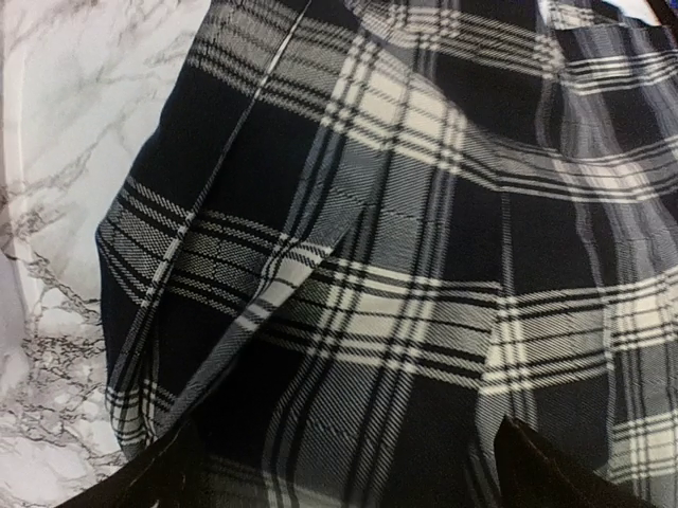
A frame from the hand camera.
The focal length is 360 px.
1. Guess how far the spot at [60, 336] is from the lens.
about 149 mm
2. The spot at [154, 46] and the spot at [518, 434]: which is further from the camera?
the spot at [154, 46]
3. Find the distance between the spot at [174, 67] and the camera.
about 157 mm
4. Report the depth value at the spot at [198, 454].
about 92 mm
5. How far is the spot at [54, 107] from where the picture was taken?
about 147 mm
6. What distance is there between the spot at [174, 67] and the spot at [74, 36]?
about 86 mm
